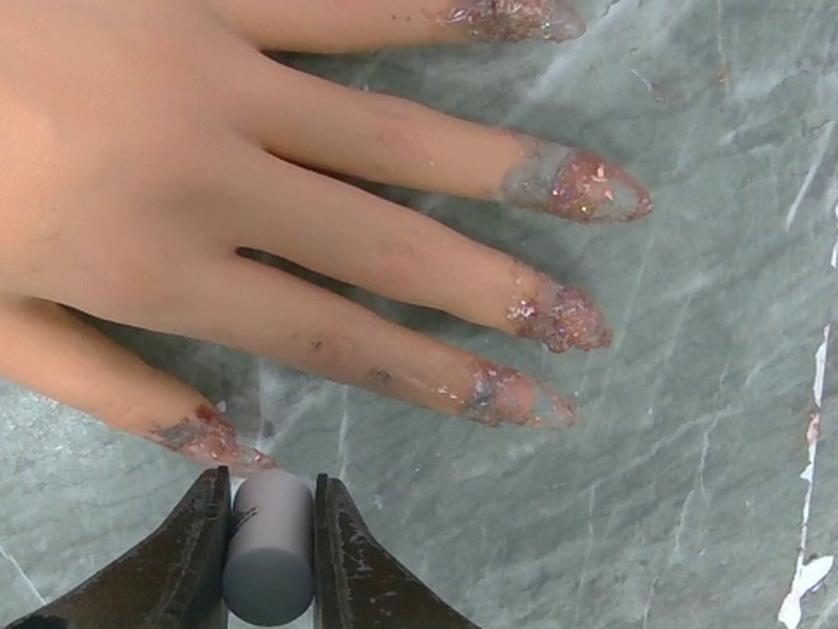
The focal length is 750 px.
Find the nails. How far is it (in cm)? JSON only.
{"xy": [574, 185], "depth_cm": 14.6}
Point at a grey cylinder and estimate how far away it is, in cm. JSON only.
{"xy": [268, 574], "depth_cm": 11.8}
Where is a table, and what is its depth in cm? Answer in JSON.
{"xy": [708, 504], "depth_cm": 21.6}
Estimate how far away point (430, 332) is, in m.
0.18
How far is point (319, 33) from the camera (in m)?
0.13
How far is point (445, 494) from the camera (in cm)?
20.0
